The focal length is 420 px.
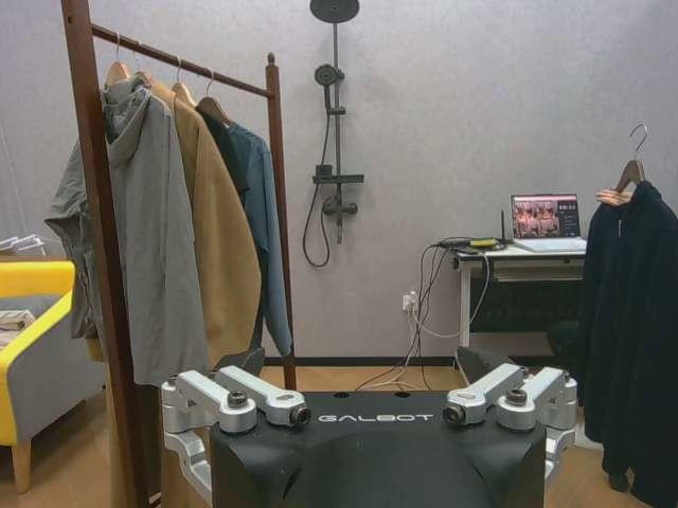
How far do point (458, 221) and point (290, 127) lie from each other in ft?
3.486

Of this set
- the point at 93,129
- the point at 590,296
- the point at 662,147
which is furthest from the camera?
the point at 662,147

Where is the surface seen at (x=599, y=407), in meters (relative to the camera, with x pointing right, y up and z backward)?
(0.877, -0.503, -1.409)

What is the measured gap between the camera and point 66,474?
5.122ft

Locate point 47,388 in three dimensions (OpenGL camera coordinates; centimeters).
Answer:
(-110.2, -48.3, -155.0)

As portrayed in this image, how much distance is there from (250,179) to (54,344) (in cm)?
109.4

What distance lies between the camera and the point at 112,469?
110.1 centimetres

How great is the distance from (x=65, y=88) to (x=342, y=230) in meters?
1.770

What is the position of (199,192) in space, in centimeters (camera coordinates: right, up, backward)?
(-30.8, 14.8, -90.6)

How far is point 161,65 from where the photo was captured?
89.15 inches

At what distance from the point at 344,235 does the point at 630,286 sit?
4.698 ft

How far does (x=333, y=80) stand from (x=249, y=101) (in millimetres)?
504

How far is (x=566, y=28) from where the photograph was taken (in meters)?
2.127

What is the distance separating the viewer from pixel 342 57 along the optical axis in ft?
7.302

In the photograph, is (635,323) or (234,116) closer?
(635,323)

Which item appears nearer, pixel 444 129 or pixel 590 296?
pixel 590 296

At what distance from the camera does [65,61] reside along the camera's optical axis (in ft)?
7.577

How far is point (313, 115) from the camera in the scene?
7.487 ft

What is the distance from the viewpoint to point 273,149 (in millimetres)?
1528

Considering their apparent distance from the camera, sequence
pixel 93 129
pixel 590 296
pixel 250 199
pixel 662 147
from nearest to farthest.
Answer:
pixel 93 129, pixel 250 199, pixel 590 296, pixel 662 147

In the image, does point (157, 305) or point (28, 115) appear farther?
point (28, 115)

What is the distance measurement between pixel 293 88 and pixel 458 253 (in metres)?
1.259

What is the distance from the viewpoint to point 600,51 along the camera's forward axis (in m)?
2.133
